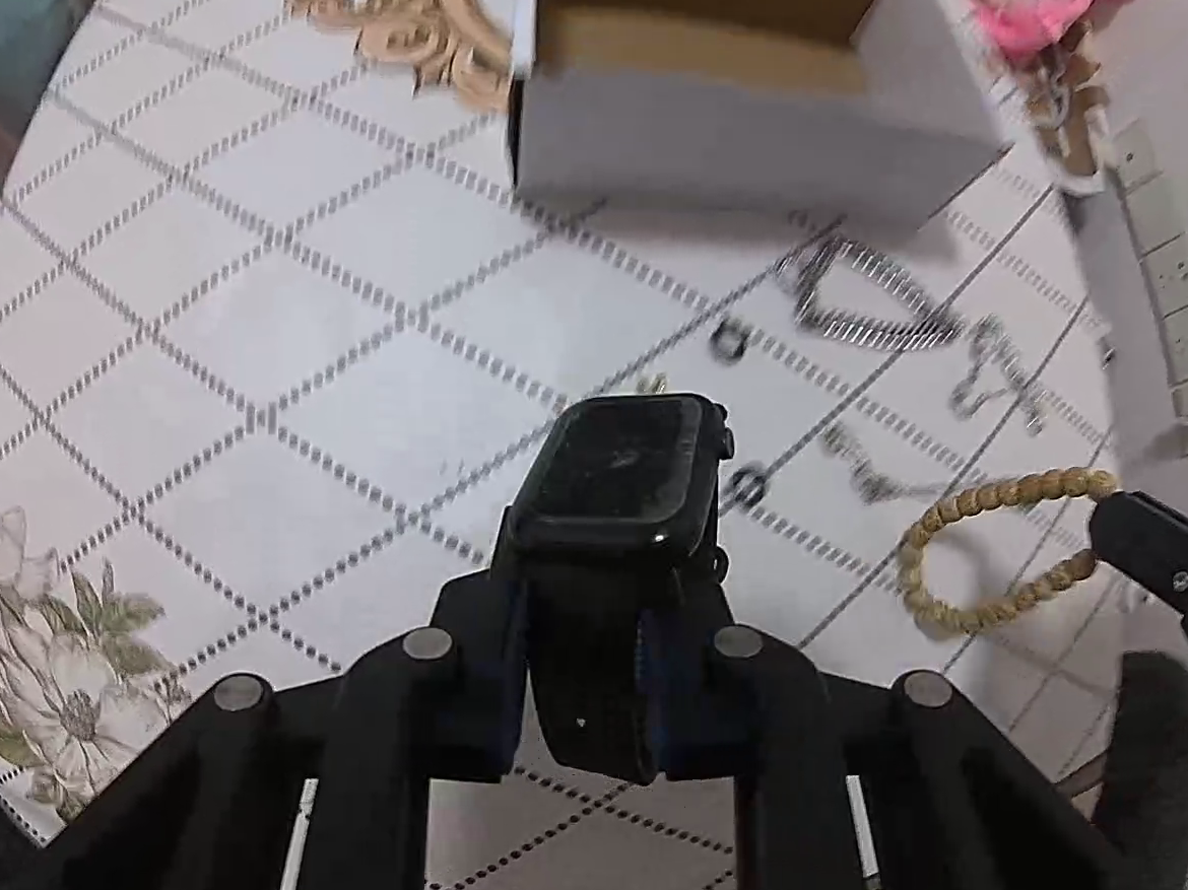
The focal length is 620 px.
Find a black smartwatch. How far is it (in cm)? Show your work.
Pixel: (612, 516)
Edges: (501, 534), (678, 596)
Size in pixels = √((678 − 501)² + (596 − 534)²) = 188 px
True size ≈ 2.9 cm
Distance = focal length × true size / size in pixels = 620 × 2.9 / 188 = 9.6 cm
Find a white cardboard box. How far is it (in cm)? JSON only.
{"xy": [703, 53], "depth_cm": 24.8}
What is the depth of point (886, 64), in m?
0.234
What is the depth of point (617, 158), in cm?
21.1
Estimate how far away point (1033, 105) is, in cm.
61.6
